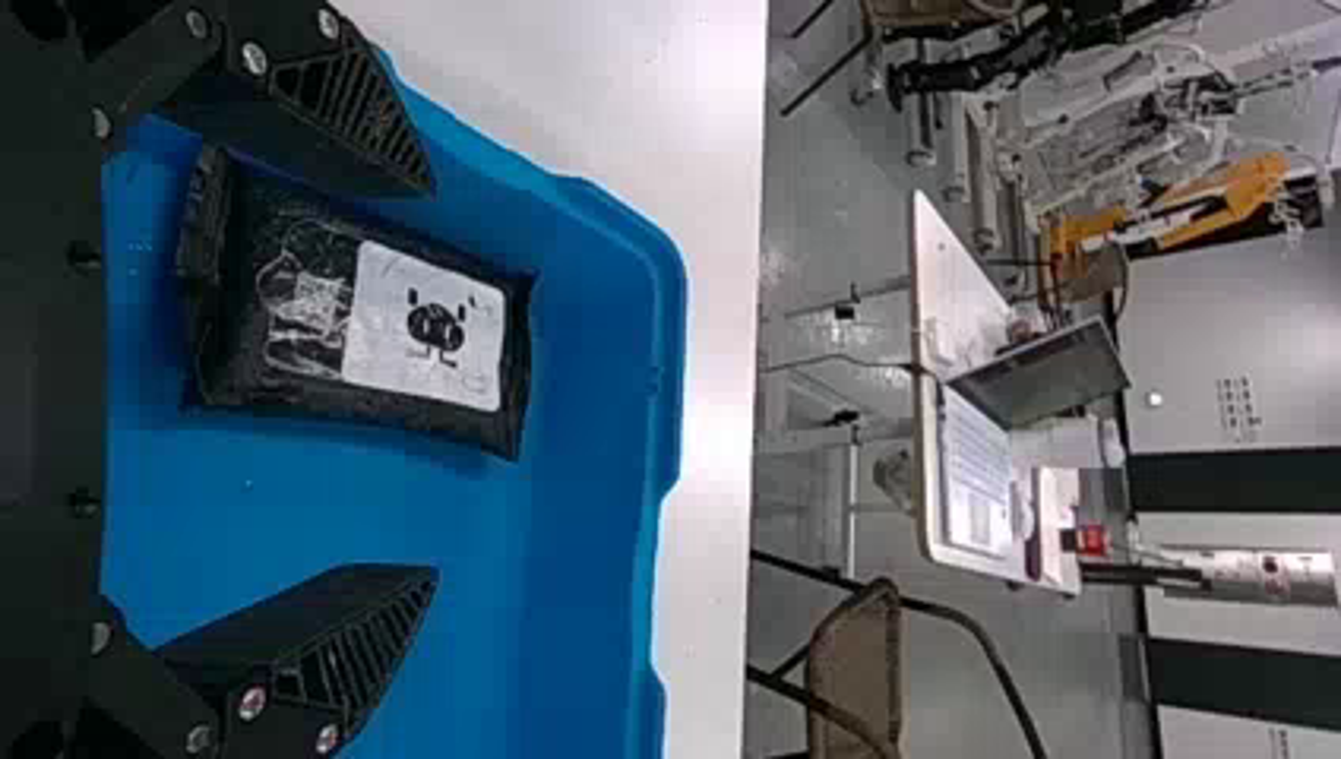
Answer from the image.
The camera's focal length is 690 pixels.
Query: Roughly where is the white label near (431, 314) relative to the camera, in millimetres? Use x right, y down, z forward for the axes and give x, y, z.
Result: (-98, -25, 272)
Query: Determine the 3D coordinates of the black packet in the camera frame, defined as x right, y down, z forward, and express them in millimetres.
Result: (-117, -18, 247)
